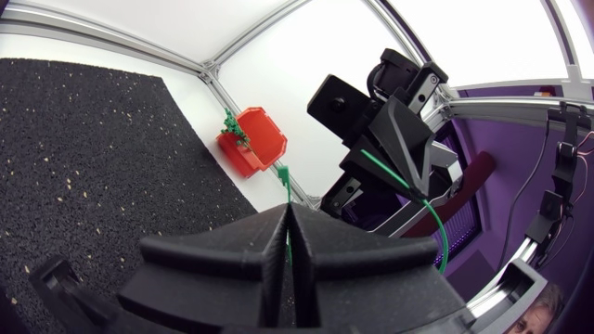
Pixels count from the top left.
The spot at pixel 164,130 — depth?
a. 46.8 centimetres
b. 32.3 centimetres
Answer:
b
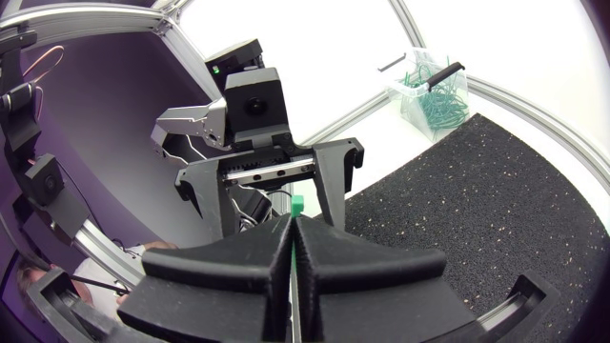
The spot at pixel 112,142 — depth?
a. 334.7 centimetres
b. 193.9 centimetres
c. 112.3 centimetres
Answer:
c
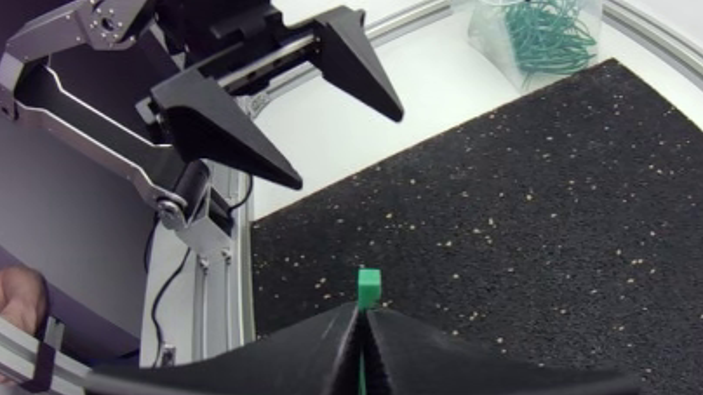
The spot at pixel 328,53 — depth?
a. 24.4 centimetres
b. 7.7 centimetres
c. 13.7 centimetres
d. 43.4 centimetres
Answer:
a
